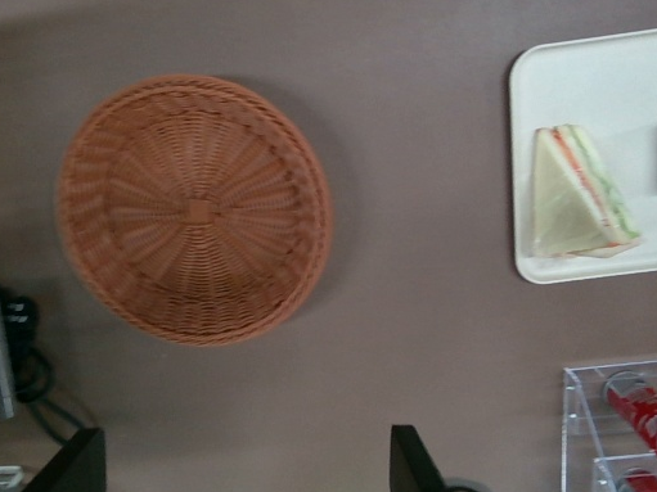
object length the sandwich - 13.5cm
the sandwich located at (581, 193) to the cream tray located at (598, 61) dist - 14.3cm
